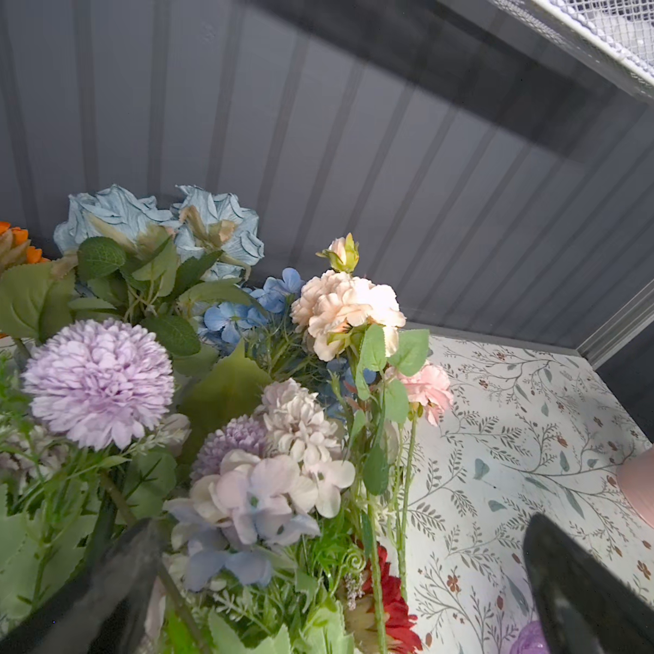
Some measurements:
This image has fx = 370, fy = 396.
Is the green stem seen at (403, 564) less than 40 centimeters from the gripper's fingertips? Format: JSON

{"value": true}

